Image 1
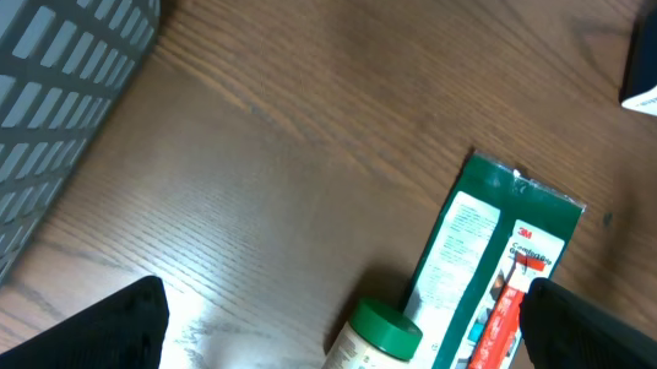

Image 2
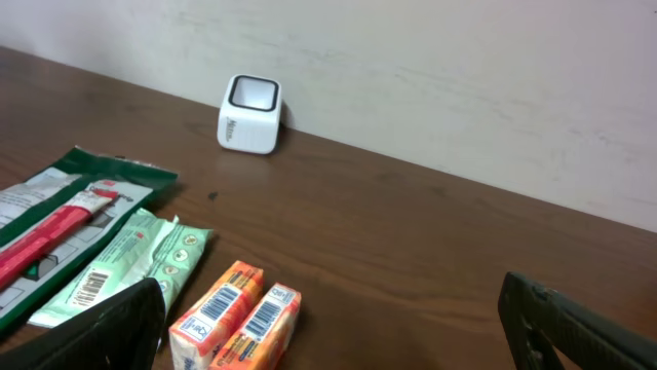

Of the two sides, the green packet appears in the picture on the left.
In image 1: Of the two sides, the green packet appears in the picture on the right.
